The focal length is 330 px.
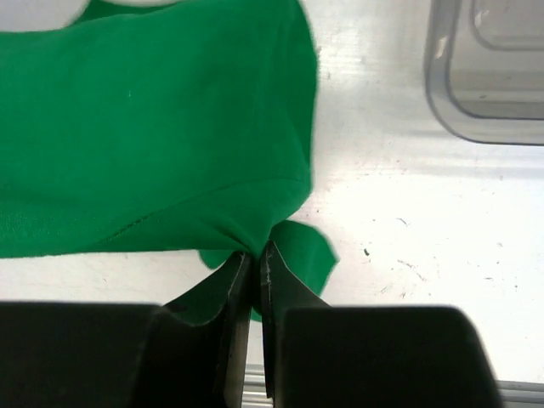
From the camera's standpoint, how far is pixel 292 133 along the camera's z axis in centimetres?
28.2

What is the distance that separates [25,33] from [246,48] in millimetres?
182

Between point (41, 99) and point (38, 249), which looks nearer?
point (41, 99)

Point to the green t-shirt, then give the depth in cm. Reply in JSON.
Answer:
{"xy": [153, 136], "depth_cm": 26.6}

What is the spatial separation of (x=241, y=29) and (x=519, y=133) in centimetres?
24.9

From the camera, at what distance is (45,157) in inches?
10.83

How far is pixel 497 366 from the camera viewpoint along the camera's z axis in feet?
1.20

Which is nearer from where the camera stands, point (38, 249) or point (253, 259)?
point (253, 259)

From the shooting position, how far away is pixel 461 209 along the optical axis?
31.0cm

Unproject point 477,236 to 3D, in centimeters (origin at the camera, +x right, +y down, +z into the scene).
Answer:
(19.7, 2.7, 31.8)

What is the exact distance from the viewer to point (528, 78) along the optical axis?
267mm

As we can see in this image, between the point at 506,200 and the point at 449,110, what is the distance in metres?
0.10

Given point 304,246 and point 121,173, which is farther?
point 304,246

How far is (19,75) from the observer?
10.11 inches

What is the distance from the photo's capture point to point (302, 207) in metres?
0.32

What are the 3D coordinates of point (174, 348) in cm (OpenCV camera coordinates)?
(-1.1, 1.6, 3.8)

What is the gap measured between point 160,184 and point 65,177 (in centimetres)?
8.6

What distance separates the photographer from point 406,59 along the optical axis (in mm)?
269
